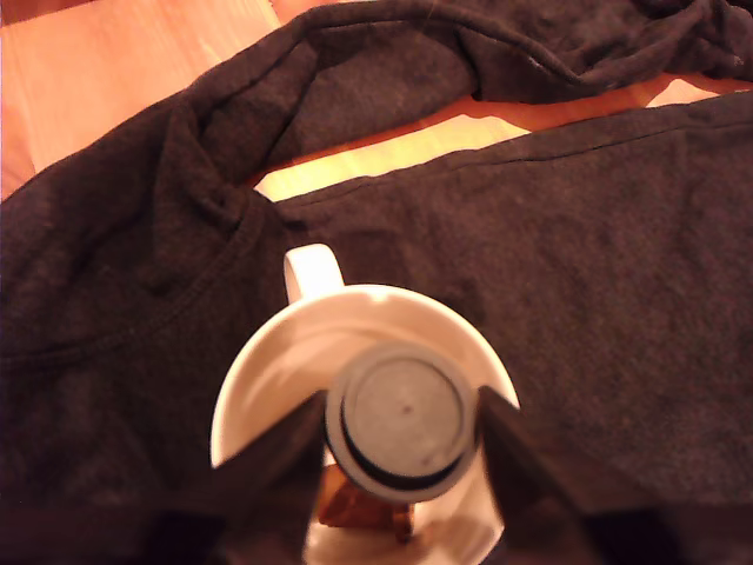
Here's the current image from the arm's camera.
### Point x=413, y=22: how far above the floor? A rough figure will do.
3 centimeters

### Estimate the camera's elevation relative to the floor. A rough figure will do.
22 centimeters

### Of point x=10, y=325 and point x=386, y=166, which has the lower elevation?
point x=386, y=166

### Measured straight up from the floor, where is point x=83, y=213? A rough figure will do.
3 centimeters

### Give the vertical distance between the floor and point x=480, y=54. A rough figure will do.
3 centimeters

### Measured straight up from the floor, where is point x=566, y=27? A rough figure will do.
2 centimeters

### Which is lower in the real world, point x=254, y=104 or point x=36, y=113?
point x=36, y=113

